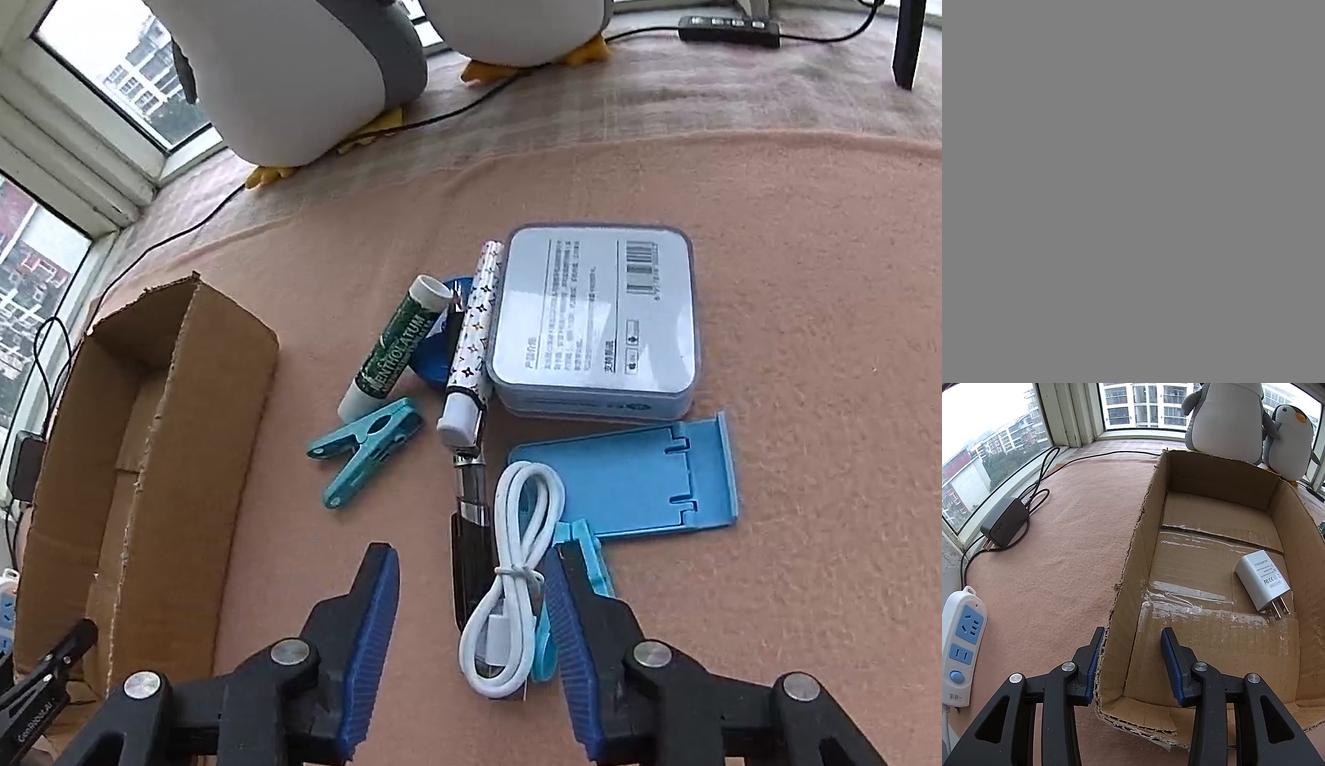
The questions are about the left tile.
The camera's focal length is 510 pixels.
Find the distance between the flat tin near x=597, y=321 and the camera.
16.1 centimeters or so.
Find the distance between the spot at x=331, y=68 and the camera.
28.4 centimeters or so.
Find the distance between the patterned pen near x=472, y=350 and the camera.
16.4 centimeters or so.
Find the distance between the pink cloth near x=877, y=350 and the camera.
14.1 centimeters or so.
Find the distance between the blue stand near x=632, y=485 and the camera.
15.7 centimeters or so.
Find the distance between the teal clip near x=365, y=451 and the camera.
19.9 centimeters or so.
